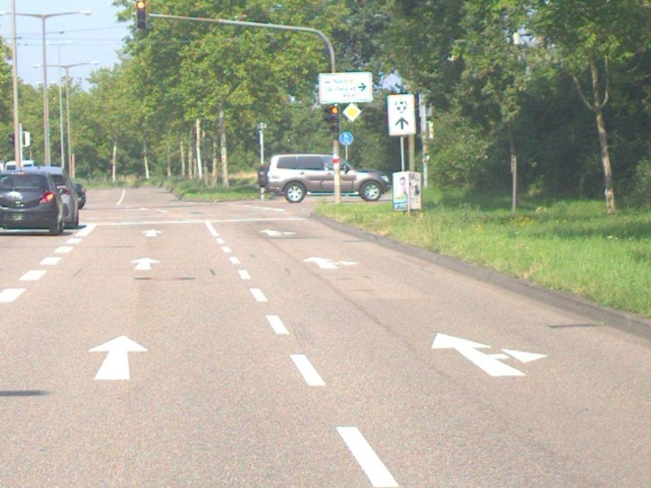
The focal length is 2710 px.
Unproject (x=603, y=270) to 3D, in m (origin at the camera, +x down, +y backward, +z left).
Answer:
(0.29, -29.77, -3.04)

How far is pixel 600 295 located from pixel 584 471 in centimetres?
1459

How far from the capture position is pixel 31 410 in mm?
16919

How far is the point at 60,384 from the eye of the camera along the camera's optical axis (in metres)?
18.8

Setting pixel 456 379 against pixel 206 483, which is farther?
pixel 456 379

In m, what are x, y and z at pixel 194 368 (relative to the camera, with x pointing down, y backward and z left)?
(0.93, -20.43, 0.99)

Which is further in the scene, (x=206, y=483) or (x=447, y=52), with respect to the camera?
(x=447, y=52)

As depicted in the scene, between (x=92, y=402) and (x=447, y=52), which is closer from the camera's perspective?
(x=92, y=402)

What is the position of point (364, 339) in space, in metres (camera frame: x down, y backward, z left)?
(0.84, -23.72, -0.34)

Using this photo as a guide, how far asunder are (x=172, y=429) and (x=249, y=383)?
3.44 m

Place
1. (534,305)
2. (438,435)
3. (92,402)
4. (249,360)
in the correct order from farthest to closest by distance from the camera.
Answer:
(534,305) → (249,360) → (92,402) → (438,435)

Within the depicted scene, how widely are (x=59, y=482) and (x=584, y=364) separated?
8.22 m

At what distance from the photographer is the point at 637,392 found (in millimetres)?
18260

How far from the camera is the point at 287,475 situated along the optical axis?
44.1 ft

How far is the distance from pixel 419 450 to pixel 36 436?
228 cm

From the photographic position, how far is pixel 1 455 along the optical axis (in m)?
14.4

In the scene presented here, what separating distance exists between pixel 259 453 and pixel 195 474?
0.95 m

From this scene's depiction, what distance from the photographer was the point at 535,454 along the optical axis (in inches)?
569

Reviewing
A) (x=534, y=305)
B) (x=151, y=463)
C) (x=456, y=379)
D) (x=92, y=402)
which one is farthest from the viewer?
(x=534, y=305)

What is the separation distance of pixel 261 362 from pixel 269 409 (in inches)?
145

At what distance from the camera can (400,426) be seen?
1596 cm

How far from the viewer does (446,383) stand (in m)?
19.1

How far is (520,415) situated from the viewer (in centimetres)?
1643
